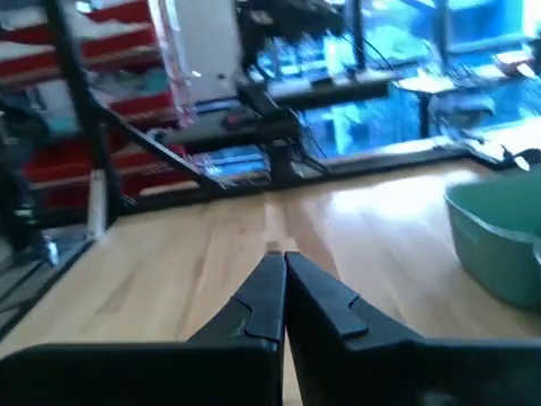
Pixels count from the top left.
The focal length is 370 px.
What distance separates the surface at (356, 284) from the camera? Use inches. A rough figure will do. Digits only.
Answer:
16
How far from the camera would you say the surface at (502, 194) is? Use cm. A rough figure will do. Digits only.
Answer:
42
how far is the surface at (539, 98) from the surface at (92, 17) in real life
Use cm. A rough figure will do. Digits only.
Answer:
304
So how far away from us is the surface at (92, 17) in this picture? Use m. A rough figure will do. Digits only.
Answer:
2.17
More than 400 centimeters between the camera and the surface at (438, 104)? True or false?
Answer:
False
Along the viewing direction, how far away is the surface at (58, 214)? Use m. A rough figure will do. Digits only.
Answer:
0.78
